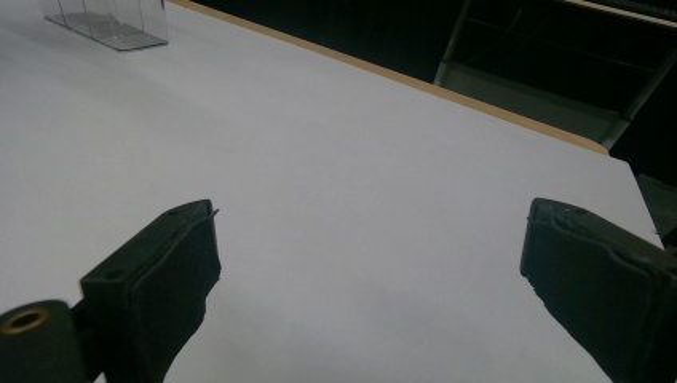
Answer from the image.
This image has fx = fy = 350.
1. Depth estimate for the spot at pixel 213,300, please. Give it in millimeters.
153 mm
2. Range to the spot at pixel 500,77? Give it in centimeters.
158.6 cm
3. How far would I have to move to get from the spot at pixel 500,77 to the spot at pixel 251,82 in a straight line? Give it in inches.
61.1 in
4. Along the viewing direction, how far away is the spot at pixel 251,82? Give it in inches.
13.5 in
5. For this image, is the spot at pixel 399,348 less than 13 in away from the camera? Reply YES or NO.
YES
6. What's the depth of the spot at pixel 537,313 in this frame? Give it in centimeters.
18.0 cm
